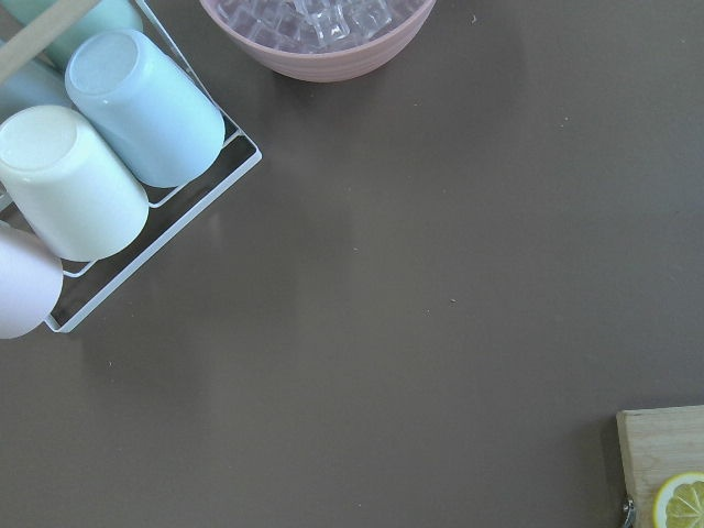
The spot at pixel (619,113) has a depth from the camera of forty-three centimetres.
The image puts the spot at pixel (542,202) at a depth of forty-two centimetres.
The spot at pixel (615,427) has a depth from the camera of thirty-nine centimetres.
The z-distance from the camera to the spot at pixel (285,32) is forty centimetres.
